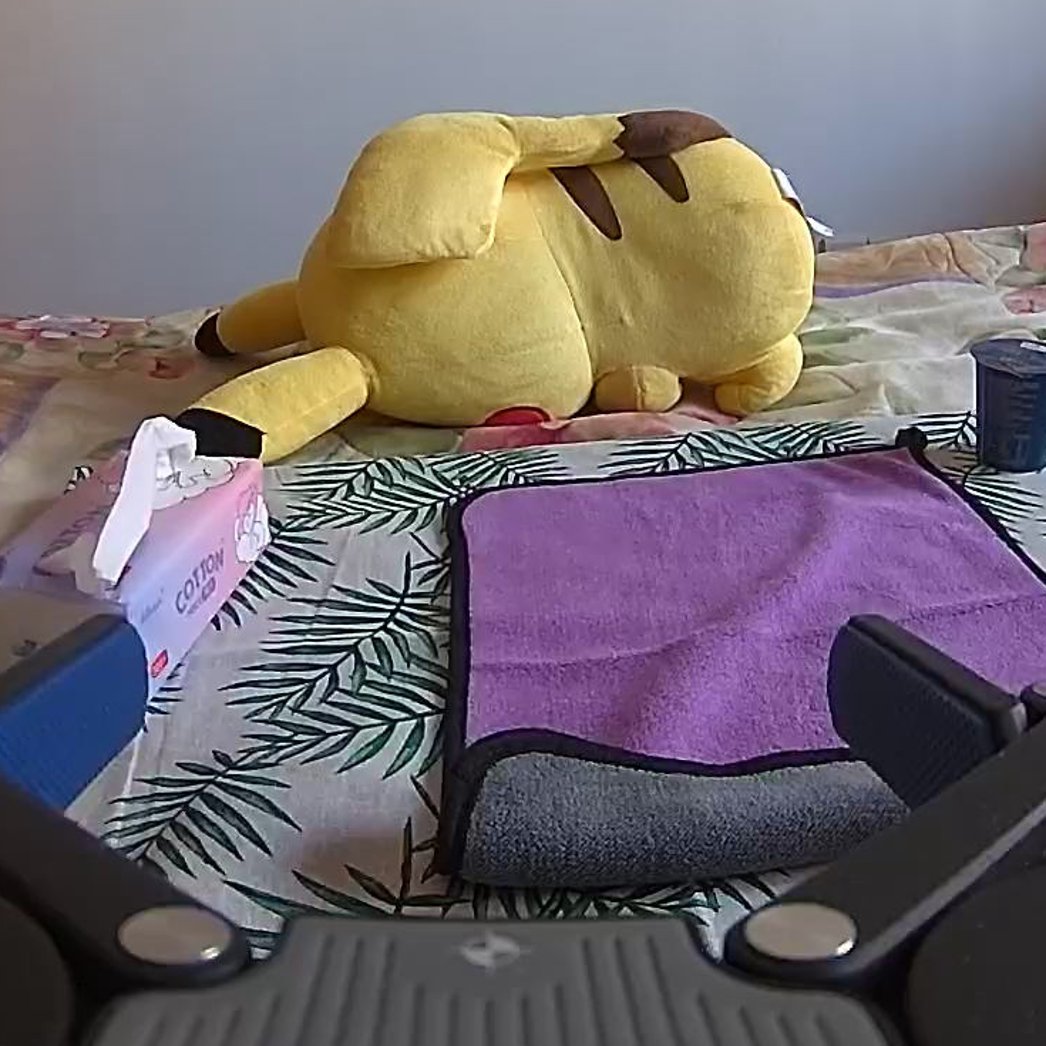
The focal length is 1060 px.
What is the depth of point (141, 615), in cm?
39.2
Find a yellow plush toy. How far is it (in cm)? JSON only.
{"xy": [558, 285], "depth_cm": 71.0}
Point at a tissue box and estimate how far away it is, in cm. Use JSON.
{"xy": [145, 569], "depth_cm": 40.6}
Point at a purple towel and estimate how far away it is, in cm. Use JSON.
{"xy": [715, 591], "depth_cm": 45.5}
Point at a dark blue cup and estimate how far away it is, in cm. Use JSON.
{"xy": [1023, 402], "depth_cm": 53.6}
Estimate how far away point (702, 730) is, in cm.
36.3
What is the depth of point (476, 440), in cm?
68.7
